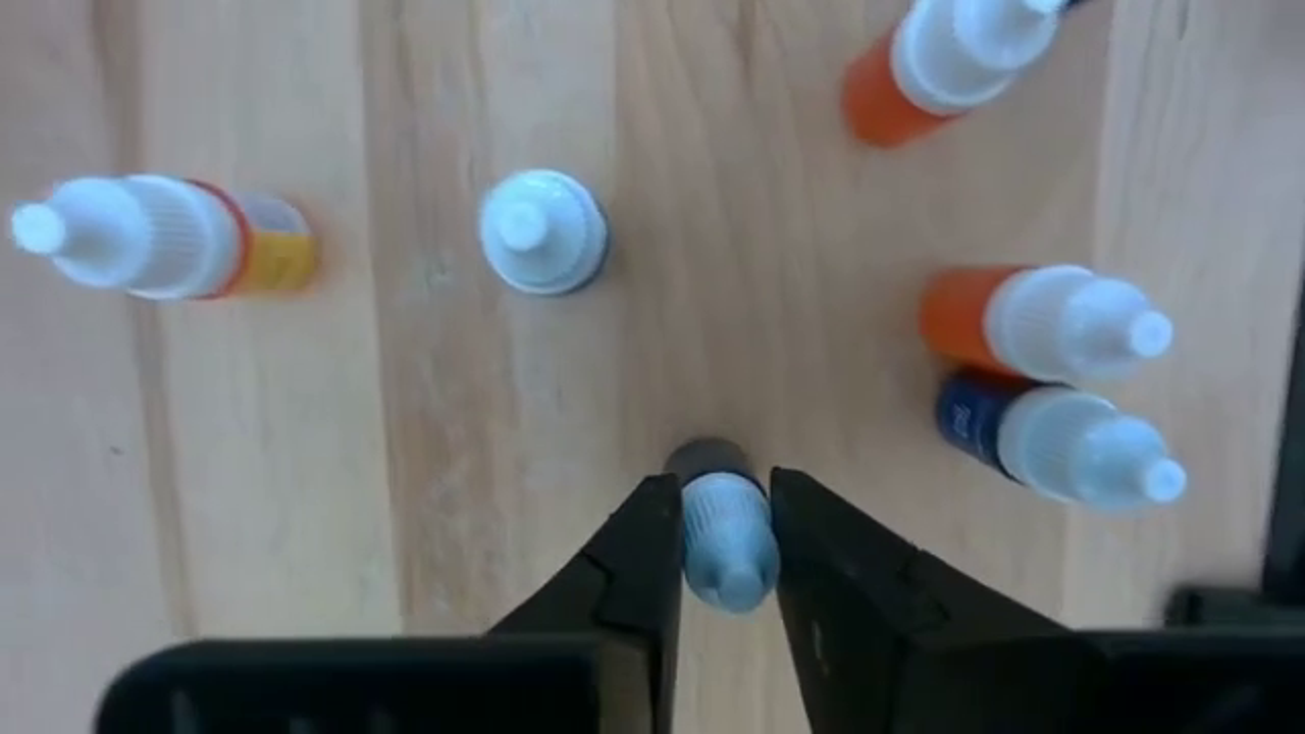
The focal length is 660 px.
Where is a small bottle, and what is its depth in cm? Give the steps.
Location: (1053, 325)
Edges: (1046, 268), (1046, 380)
Apparent size = 380 - 268 = 112 px
Physical size ≈ 1.6 cm
Depth = focal length × physical size / apparent size = 660 × 1.6 / 112 = 9.4 cm
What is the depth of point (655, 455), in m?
0.13
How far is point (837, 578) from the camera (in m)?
0.07
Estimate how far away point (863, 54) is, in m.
0.11
